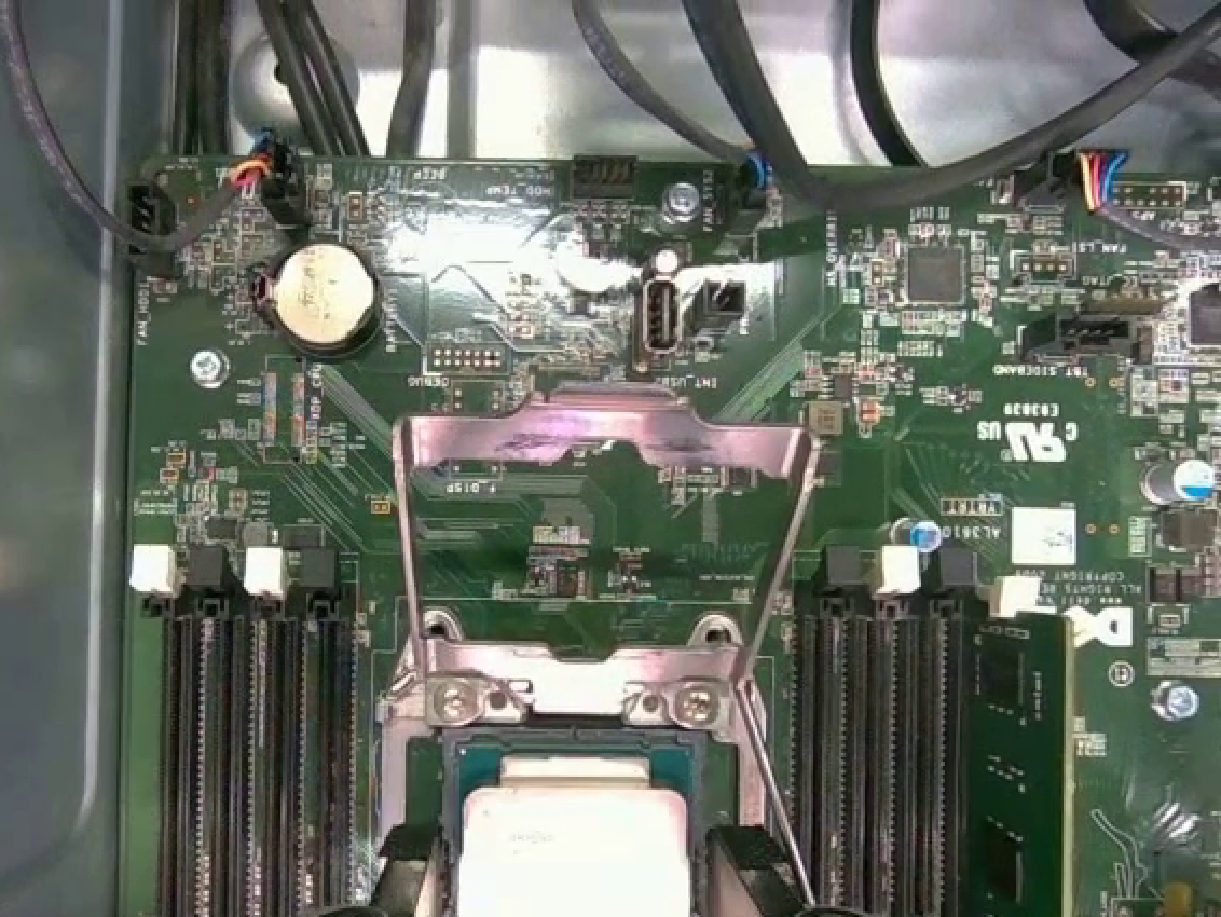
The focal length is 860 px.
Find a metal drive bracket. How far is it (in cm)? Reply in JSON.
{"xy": [475, 680], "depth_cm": 16.7}
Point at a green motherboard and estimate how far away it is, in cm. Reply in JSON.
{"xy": [997, 365], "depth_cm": 17.5}
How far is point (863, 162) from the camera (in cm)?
18.9
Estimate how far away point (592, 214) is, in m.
0.18
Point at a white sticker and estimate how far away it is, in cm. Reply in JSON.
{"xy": [1040, 529], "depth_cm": 17.4}
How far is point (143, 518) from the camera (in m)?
0.17
